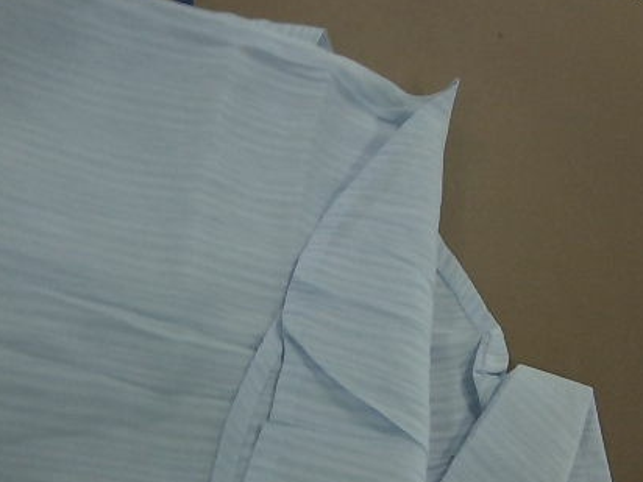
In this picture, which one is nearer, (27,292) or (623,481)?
(27,292)

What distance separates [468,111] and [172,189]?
0.177m

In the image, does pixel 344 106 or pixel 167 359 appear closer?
pixel 167 359

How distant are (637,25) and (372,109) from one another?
23.6cm

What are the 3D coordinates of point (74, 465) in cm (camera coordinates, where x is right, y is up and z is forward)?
(-8.5, -7.7, 24.5)

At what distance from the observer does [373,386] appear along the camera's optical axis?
295 millimetres

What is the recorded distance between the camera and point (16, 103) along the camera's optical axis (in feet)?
0.991

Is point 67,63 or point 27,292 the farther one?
point 67,63

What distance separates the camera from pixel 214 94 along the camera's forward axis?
1.114 ft

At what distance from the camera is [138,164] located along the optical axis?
12.10 inches

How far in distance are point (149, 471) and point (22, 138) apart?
145mm

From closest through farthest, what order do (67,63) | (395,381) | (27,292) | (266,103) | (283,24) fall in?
(27,292) → (395,381) → (67,63) → (266,103) → (283,24)

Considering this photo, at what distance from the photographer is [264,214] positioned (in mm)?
323

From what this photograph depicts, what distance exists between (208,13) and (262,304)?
0.153 meters

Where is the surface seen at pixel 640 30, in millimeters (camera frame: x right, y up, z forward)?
(214, 142, 489)

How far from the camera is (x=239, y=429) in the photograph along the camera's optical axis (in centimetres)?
27.1

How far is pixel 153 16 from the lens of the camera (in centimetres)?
34.6

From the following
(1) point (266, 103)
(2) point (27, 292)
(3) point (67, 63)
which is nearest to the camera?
(2) point (27, 292)

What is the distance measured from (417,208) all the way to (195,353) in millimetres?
126

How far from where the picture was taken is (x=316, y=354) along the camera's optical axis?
297 millimetres

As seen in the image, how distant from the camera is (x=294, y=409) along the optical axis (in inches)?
11.14

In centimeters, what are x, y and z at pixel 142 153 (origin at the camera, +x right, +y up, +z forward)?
(-7.7, 3.8, 31.0)

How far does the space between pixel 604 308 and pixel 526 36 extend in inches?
6.97
